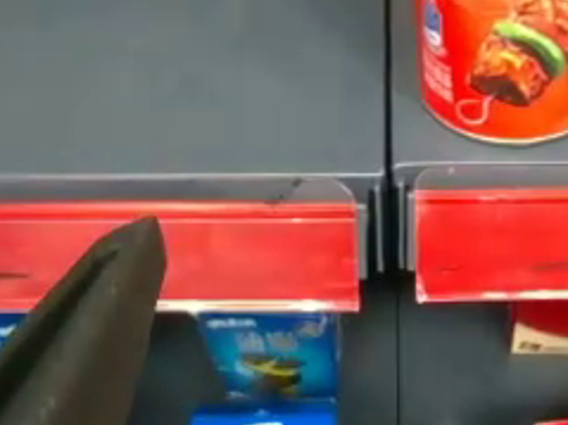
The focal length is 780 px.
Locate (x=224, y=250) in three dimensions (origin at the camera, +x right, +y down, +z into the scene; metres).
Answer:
(-0.019, 0.013, 0.266)

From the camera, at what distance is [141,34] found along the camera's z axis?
0.345 meters

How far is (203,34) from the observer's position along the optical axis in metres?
0.339

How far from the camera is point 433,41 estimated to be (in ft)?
0.797

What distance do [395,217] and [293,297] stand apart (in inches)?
1.76

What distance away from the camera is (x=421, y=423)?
59.4 centimetres

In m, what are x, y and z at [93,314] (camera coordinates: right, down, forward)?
(-0.023, 0.013, 0.101)

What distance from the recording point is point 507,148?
0.252 meters

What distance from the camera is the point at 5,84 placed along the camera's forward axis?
1.087 ft

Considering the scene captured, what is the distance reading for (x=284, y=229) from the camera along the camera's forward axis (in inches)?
10.20

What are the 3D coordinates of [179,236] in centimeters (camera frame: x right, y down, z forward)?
(-3.4, 0.8, 26.6)

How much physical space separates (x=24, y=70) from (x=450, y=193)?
0.614 ft

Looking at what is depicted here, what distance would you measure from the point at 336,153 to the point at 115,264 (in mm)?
171

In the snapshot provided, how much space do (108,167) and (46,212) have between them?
31mm

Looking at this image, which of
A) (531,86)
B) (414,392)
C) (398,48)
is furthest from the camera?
(414,392)

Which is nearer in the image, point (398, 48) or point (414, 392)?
point (398, 48)

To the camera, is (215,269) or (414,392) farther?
(414,392)

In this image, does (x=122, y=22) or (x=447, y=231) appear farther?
(x=122, y=22)

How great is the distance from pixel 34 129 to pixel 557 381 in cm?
45.4

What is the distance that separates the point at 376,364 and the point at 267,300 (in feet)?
1.263

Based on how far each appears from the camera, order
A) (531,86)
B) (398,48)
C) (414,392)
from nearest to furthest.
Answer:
(531,86), (398,48), (414,392)

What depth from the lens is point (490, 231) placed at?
0.810 ft

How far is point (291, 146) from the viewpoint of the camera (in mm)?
281
